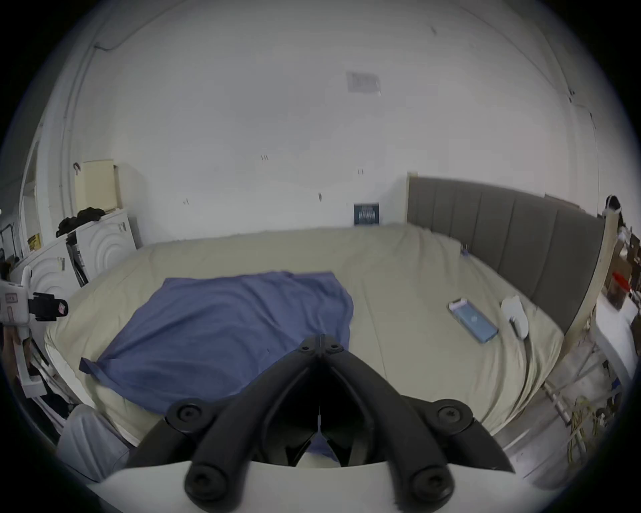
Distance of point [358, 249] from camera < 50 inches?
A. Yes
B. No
A. Yes
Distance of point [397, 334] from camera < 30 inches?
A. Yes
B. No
A. Yes
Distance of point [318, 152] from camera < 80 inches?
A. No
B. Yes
B. Yes
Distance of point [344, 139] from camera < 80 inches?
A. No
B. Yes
B. Yes
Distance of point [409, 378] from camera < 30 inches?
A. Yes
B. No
A. Yes
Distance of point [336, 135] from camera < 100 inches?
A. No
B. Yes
B. Yes
